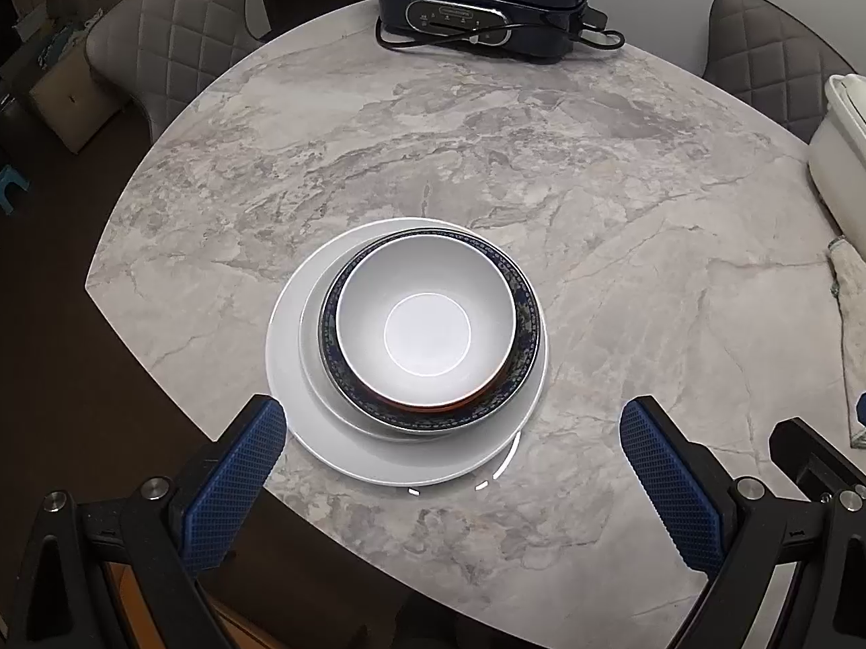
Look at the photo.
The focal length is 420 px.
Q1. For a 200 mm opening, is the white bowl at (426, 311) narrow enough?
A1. Yes.

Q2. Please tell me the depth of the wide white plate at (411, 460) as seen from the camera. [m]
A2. 0.27 m.

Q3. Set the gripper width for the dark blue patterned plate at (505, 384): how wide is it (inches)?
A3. 5 in.

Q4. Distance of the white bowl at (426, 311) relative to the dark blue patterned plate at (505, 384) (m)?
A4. 0.07 m.

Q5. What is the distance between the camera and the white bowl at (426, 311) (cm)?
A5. 29 cm.

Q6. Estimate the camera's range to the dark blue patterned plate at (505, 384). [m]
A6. 0.25 m.

